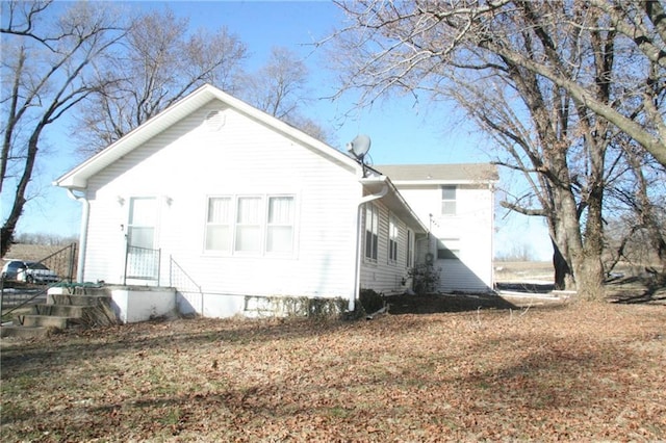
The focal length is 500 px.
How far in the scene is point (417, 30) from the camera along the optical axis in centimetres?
809

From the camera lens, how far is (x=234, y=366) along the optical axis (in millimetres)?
6637

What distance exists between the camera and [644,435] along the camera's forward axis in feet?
14.0

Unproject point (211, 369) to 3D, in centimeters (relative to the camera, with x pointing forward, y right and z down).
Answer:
(651, -158, 193)

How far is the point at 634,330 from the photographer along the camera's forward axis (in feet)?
30.2

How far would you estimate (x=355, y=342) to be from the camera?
7984 millimetres

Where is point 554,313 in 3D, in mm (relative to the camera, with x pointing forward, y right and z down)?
(11852, 5238, 2181)

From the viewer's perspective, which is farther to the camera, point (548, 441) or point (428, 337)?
point (428, 337)

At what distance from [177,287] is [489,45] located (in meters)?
8.41

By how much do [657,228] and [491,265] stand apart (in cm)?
772

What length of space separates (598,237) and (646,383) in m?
9.28

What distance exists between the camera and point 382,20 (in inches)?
323

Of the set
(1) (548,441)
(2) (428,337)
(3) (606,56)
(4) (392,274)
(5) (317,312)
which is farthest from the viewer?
(4) (392,274)

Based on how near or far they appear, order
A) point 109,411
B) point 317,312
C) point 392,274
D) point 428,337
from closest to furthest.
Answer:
point 109,411
point 428,337
point 317,312
point 392,274

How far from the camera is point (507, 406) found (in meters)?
4.92

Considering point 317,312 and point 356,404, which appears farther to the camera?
point 317,312

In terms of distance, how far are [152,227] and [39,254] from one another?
34.0 m

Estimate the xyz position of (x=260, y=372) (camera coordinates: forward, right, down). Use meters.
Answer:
(6.31, -0.91, 1.91)

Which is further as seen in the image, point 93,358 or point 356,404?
point 93,358

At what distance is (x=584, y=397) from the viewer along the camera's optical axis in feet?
16.9

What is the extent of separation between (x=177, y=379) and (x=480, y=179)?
14.2 meters

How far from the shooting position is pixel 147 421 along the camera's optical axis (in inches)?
186

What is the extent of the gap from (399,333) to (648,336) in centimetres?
421
